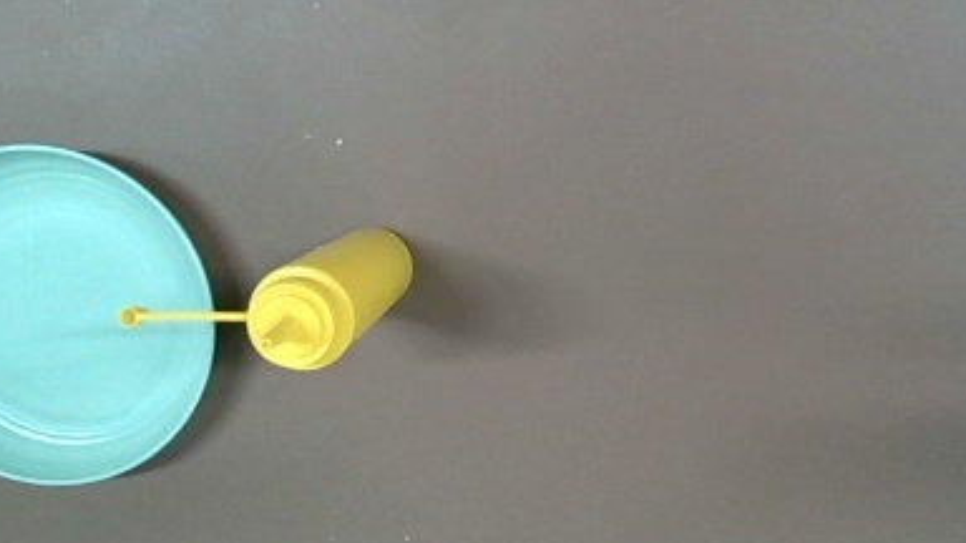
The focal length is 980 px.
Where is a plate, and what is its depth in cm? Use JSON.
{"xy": [8, 265], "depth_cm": 56.5}
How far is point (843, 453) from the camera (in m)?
0.577
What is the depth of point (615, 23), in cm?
54.5
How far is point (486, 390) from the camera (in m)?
0.576
